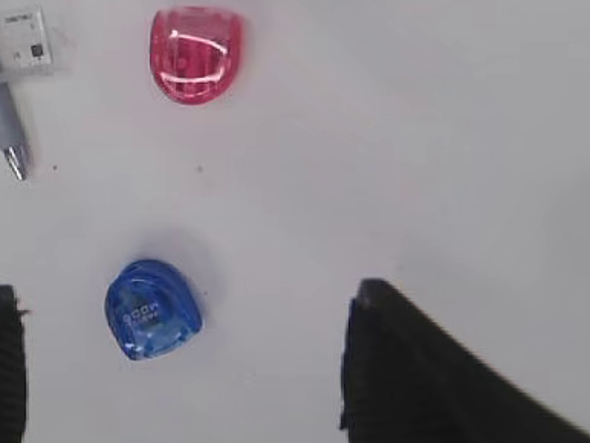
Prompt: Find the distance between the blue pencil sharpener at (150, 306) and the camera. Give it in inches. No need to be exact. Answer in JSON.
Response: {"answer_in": 13}

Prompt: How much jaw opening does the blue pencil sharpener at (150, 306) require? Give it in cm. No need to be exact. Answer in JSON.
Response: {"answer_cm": 4}

